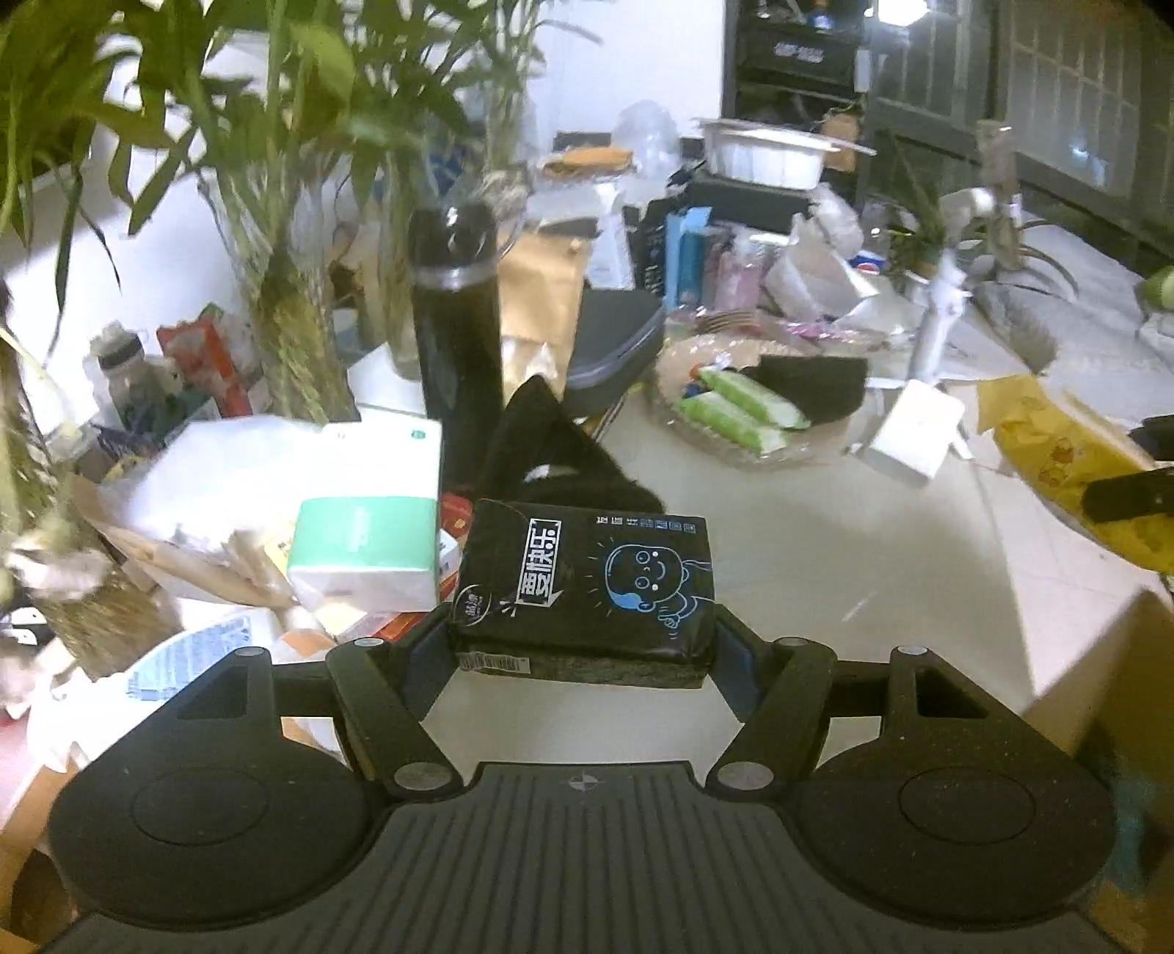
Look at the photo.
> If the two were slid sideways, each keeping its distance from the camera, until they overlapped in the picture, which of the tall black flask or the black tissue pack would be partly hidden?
the tall black flask
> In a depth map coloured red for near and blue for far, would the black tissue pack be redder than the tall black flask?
yes
